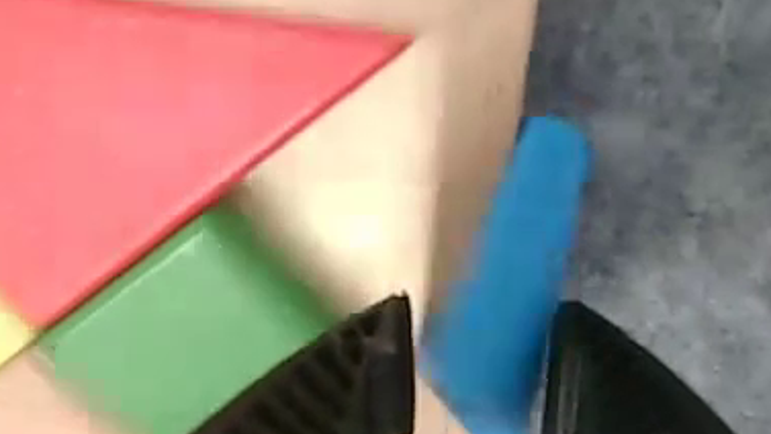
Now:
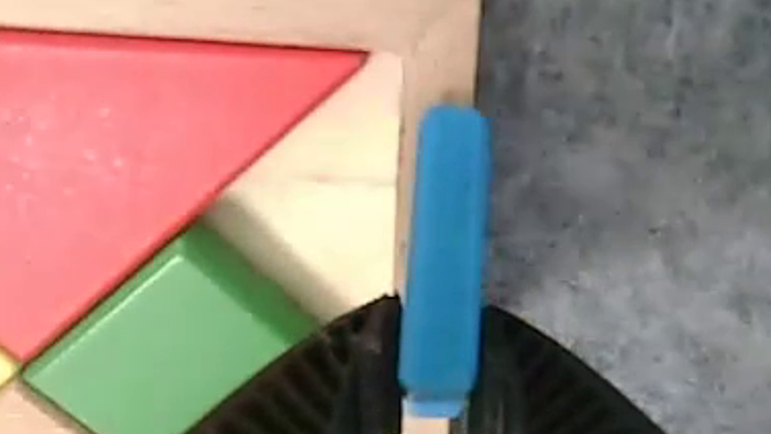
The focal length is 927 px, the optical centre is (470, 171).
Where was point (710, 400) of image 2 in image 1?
[734, 388]
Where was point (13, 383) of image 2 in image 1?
[25, 353]
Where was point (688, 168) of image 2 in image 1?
[726, 155]
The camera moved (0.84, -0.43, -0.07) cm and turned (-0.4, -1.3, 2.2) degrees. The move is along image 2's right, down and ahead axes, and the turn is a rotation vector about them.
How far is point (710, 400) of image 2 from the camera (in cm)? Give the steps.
Match in image 1: (734, 388)
Lens distortion: small
Corrected for the turn = (734, 388) rotated by (0.4, 1.3, -2.2) degrees = (765, 372)
Disparity in x = 765 - 710 = 55 px
Pixels from centre = 765 - 470 = 295 px
Depth = (focal length × move right - pixels from centre × move ahead) / disparity = (927 × 0.84 - 295 × (-0.07)) / 55 = (778.68 - (-20.65)) / 55 = 799.33 / 55 = 14.5 cm
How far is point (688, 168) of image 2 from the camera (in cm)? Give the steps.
Match in image 1: (726, 155)
Lens distortion: small
Corrected for the turn = (726, 155) rotated by (0.4, 1.3, -2.2) degrees = (748, 138)
Disparity in x = 748 - 688 = 60 px
Pixels from centre = 748 - 470 = 278 px
Depth = (focal length × move right - pixels from centre × move ahead) / disparity = (927 × 0.84 - 278 × (-0.07)) / 60 = (778.68 - (-19.46)) / 60 = 798.14 / 60 = 13.3 cm
